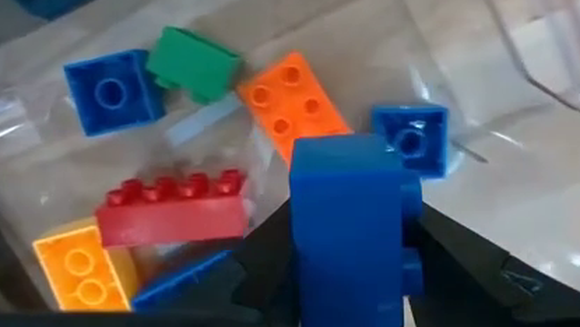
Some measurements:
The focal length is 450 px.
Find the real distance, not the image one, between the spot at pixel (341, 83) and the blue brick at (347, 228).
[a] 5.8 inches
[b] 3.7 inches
a
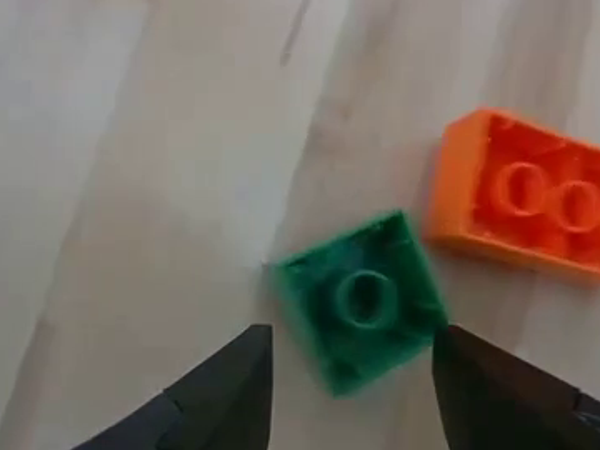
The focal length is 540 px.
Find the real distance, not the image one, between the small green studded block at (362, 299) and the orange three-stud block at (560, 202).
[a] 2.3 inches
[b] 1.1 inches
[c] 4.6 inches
a
